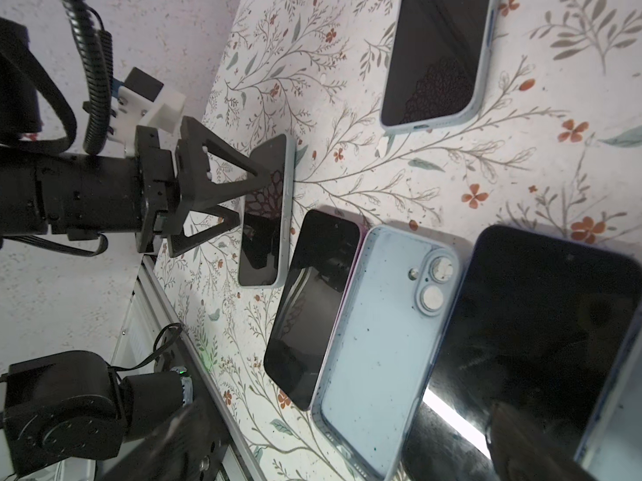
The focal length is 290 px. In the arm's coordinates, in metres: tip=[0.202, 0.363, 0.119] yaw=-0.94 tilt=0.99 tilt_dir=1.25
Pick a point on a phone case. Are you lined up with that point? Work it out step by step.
Phone case: pixel (388, 332)
Going straight down, the gripper lands at: (456, 389)
Error right in the image ≈ -0.045 m
Error up in the image ≈ 0.030 m
Image right, in the arm's axes = (cos(yaw), sin(yaw)) = (cos(-0.94), sin(-0.94)) = (0.590, -0.808)
Image up, in the arm's axes = (-sin(yaw), cos(yaw)) = (0.808, 0.590)
Move = error right × image right + error up × image up = -0.045 × (0.590, -0.808) + 0.030 × (0.808, 0.590) = (-0.002, 0.054) m
Goal = tip + move = (0.202, 0.363) + (-0.002, 0.054) = (0.200, 0.417) m
Distance to move = √((-0.002)² + 0.054²) = 0.054 m
Lined up (within 0.02 m)? 0.054 ≥ 0.02, so no
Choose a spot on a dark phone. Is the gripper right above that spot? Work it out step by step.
Dark phone: pixel (330, 235)
Going straight down, the gripper lands at: (456, 389)
Error right in the image ≈ -0.090 m
Error up in the image ≈ 0.103 m
Image right, in the arm's axes = (cos(yaw), sin(yaw)) = (cos(-0.94), sin(-0.94)) = (0.590, -0.808)
Image up, in the arm's axes = (-sin(yaw), cos(yaw)) = (0.808, 0.590)
Move = error right × image right + error up × image up = -0.090 × (0.590, -0.808) + 0.103 × (0.808, 0.590) = (0.030, 0.133) m
Goal = tip + move = (0.202, 0.363) + (0.030, 0.133) = (0.232, 0.496) m
Distance to move = √(0.030² + 0.133²) = 0.136 m
Lined up (within 0.02 m)? 0.136 ≥ 0.02, so no
